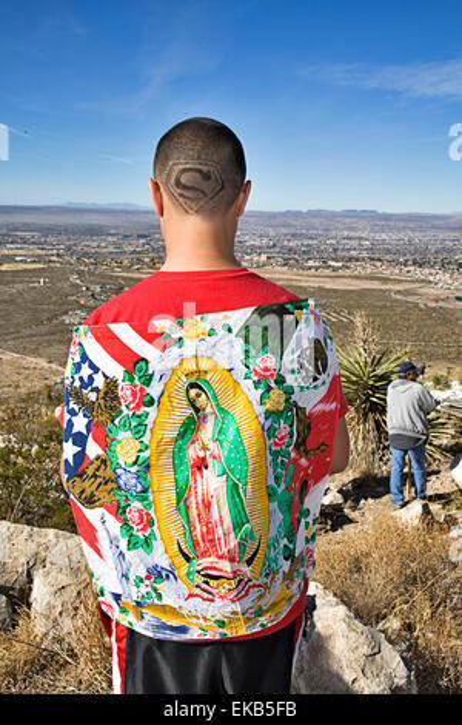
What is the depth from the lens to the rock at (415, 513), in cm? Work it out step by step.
Edge pixels: (393, 513), (432, 513)
Physical span across the line of sight ≈ 34.5 cm
Span in the image = 432 − 393 = 39 px
Focal length ≈ 520 px
Distance = focal length × physical span ÷ span in the image = 520 × 34.5 ÷ 39 = 460.0 cm
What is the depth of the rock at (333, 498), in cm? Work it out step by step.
Edge pixels: (322, 499), (344, 499)
Physical span across the line of sight ≈ 25.2 cm
Span in the image = 344 − 322 = 22 px
Distance = focal length × physical span ÷ span in the image = 520 × 25.2 ÷ 22 = 595.6 cm
